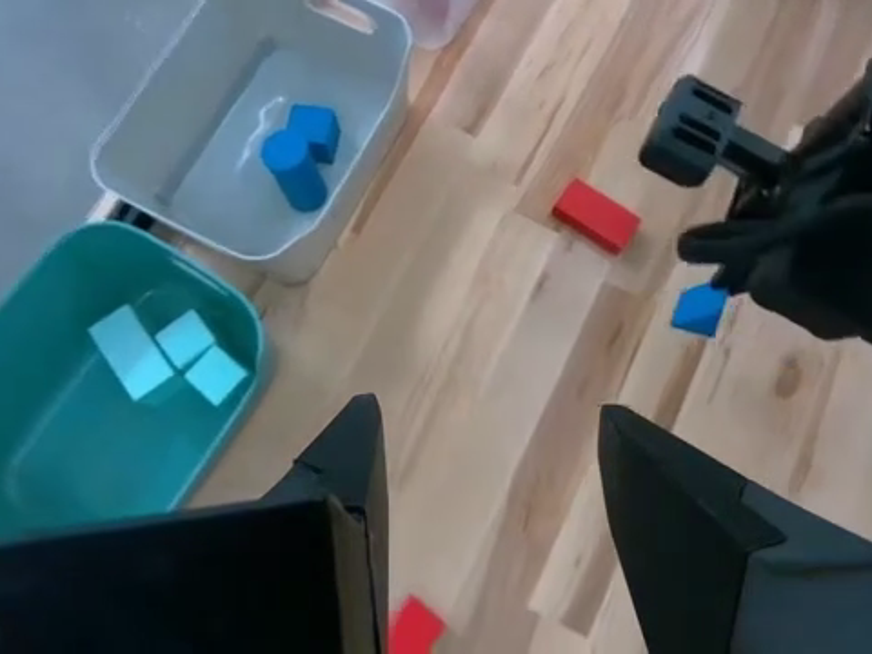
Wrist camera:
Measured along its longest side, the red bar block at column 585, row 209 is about 2 inches.
